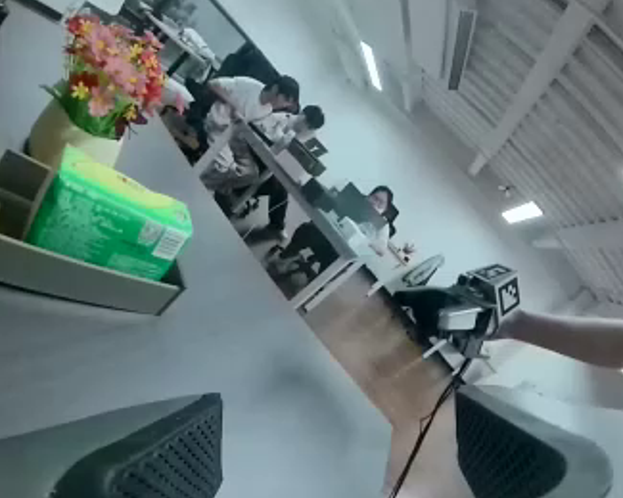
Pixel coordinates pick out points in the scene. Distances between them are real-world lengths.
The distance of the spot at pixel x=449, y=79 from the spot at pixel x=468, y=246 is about 2.42 m.
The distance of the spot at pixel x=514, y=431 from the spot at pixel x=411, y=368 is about 3.78 m.
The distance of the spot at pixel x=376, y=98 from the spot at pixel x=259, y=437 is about 4.96 m.
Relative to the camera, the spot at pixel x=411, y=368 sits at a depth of 3.35 m.
